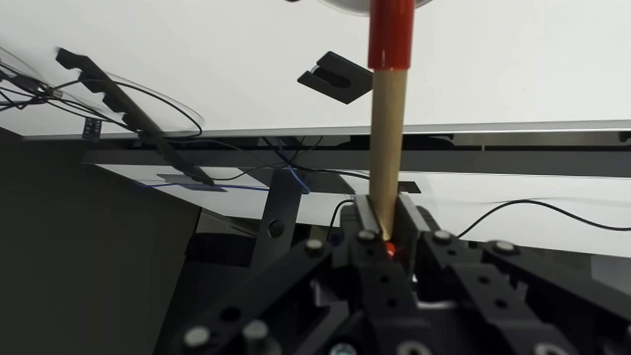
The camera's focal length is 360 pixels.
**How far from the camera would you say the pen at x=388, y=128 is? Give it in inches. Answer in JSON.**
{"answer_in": 5.7}

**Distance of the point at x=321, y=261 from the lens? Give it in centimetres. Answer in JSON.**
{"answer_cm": 11.2}

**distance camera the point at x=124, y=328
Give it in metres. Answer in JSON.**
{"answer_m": 1.391}

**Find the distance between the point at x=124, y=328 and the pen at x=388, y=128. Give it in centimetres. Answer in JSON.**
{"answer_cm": 157.9}

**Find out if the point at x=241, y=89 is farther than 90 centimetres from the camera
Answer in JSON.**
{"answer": false}

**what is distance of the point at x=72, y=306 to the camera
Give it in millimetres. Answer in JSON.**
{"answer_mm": 1228}

